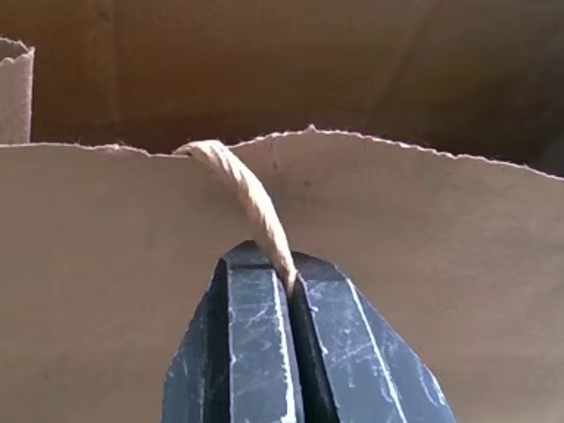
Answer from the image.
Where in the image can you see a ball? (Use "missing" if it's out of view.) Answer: missing
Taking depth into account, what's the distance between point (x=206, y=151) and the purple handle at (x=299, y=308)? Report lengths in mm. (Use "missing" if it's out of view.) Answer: missing
